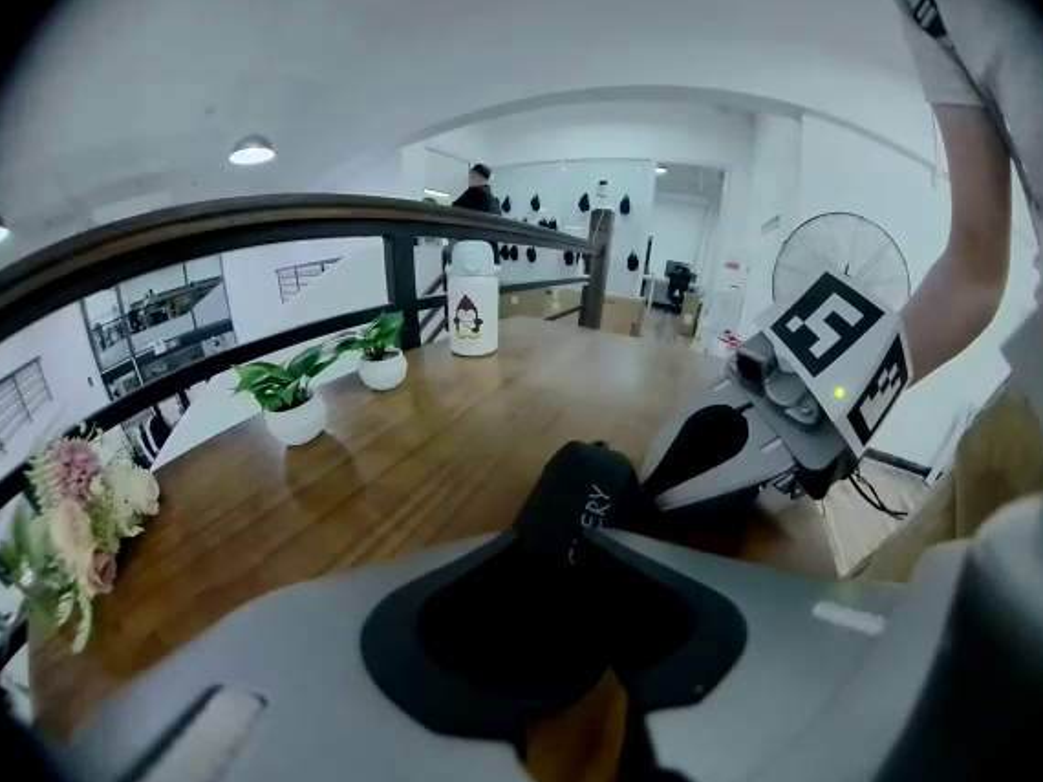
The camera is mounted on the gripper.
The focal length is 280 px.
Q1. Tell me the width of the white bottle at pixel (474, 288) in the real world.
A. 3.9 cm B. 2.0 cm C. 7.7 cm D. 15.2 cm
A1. C. 7.7 cm

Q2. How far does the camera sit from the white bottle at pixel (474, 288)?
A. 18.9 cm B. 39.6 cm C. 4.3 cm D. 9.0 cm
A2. B. 39.6 cm

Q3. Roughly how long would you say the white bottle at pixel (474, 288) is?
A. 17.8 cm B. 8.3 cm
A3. A. 17.8 cm

